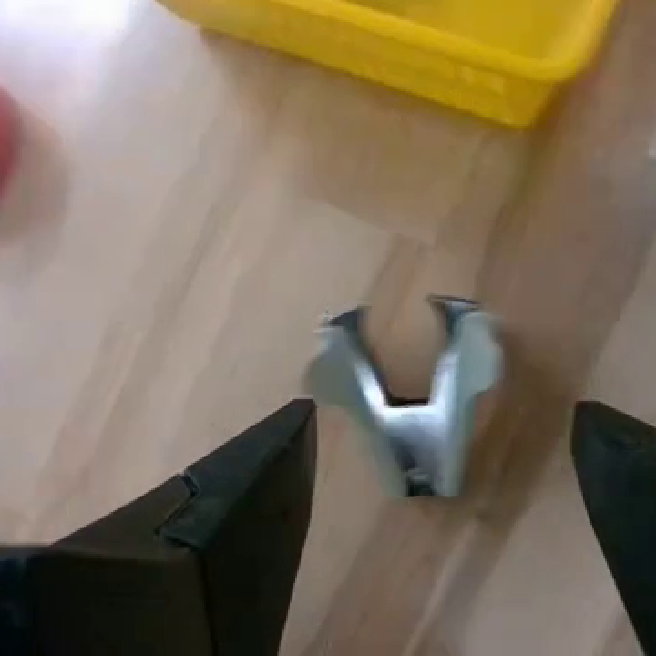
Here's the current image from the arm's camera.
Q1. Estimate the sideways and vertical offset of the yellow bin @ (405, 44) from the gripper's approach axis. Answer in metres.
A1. The gripper should go 0.007 metres left and 0.072 metres up.

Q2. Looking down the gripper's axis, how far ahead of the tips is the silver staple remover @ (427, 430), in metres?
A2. About 0.051 metres.

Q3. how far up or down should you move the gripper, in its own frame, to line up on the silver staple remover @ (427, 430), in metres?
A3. It's 0.027 metres down in the gripper's frame.

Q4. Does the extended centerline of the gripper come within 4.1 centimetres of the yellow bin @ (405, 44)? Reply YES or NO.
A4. NO.

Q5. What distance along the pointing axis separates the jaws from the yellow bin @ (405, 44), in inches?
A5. That'd be 2.2 inches.

